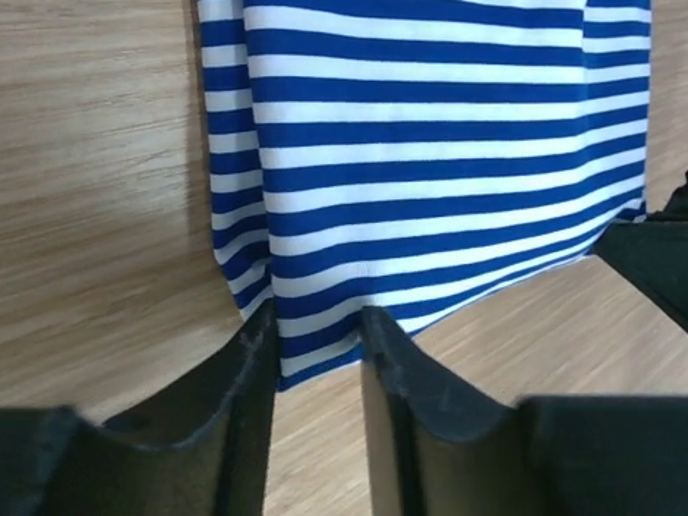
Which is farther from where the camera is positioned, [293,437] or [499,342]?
[499,342]

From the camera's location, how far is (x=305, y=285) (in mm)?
138

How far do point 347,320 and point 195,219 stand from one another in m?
0.046

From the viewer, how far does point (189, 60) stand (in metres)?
0.127

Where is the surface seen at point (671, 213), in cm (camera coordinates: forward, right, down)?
(23.0, 13.1, -1.8)

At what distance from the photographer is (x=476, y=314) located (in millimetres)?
236

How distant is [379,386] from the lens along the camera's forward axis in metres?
0.095

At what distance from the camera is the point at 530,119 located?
0.575 ft

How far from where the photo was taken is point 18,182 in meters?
0.111

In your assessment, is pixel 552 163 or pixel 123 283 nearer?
pixel 123 283

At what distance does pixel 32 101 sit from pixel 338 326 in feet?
0.276

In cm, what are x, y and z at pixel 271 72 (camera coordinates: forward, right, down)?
(12.3, -1.6, -4.0)

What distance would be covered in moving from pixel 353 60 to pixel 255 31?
2.5 cm

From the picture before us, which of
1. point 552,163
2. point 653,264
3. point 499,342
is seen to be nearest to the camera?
point 552,163

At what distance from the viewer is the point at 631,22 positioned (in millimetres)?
207

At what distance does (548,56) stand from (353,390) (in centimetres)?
12.5

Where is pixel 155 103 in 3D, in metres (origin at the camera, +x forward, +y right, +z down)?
(0.124, -0.041, -0.034)

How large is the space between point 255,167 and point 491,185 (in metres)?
0.074

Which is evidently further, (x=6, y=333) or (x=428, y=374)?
(x=6, y=333)

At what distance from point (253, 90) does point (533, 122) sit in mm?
94

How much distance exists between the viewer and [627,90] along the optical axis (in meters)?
0.210

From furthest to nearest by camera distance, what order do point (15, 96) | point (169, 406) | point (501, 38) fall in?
1. point (501, 38)
2. point (15, 96)
3. point (169, 406)

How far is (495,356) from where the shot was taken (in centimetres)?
25.6
